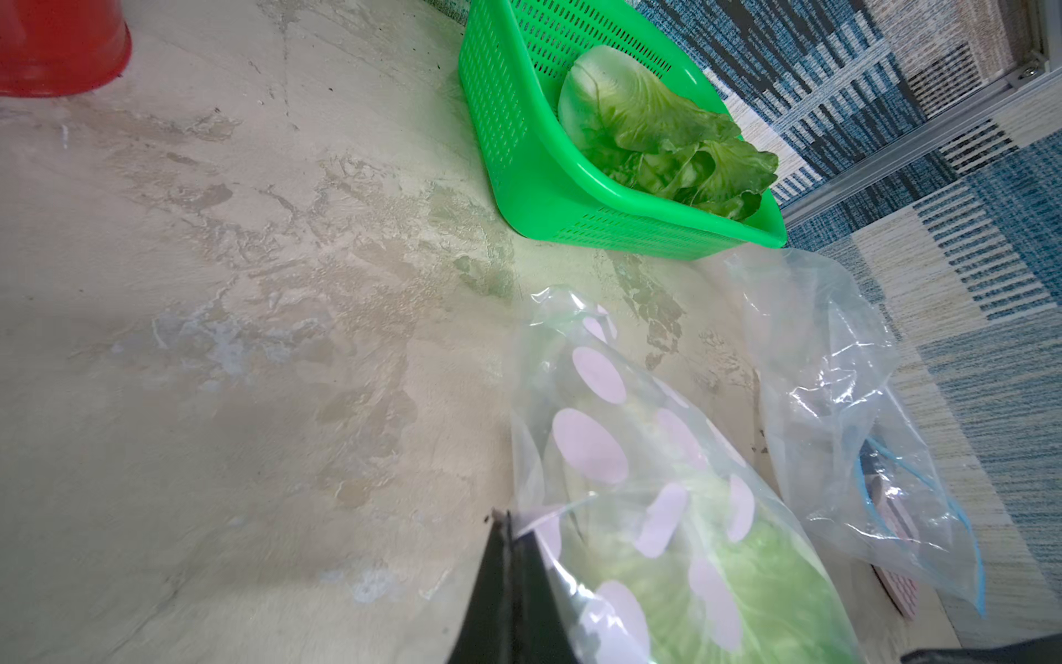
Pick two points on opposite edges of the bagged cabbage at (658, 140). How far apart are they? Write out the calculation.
Real size ≈ 23.6 cm
Endpoints: (564, 82), (760, 203)
Size in the image = √((760 - 564)² + (203 - 82)²) = 230 px
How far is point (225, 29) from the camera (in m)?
0.22
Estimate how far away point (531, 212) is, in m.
0.27
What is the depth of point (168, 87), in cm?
19.1
